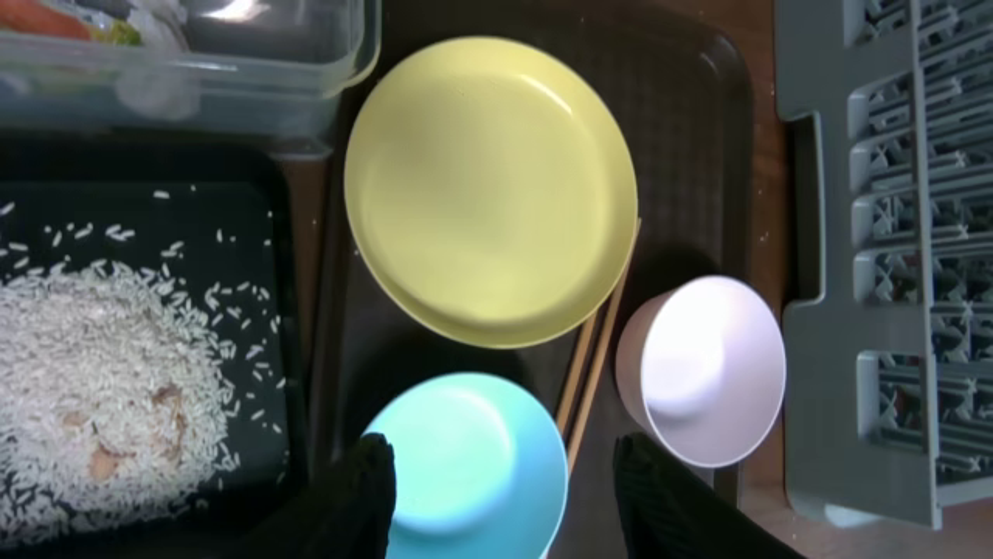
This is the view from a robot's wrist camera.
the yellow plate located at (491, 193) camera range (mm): 316
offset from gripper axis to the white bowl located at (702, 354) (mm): right by 149 and down by 141
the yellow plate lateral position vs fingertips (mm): left by 6
